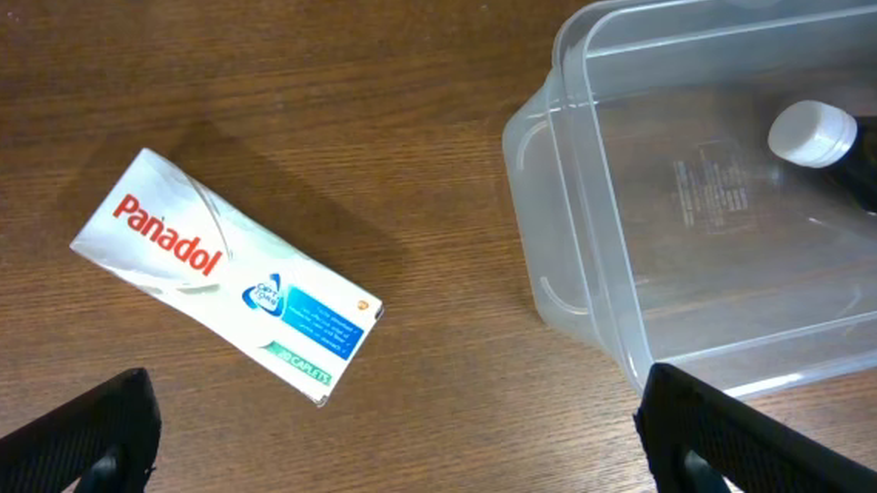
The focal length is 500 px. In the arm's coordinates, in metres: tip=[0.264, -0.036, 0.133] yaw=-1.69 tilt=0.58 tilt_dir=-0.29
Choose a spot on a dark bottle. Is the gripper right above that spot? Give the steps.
Dark bottle: pixel (831, 140)
Going straight down, the gripper lands at: (371, 328)
Offset right in the picture ~ 0.221 m
Offset up in the picture ~ 0.088 m
Picture right, in the arm's axes = (cos(yaw), sin(yaw)) = (cos(-1.69), sin(-1.69)) = (-0.119, -0.993)
Picture up, in the arm's axes = (-sin(yaw), cos(yaw)) = (0.993, -0.119)
Move = offset right * picture right + offset up * picture up = 0.221 * (-0.119, -0.993) + 0.088 * (0.993, -0.119) = (0.061, -0.230) m
Target = tip + move = (0.264, -0.036) + (0.061, -0.230) = (0.325, -0.266) m
Distance to move = sqrt(0.061**2 + (-0.230)**2) = 0.238 m
Lined up (within 0.02 m)? 0.238 >= 0.02, so no
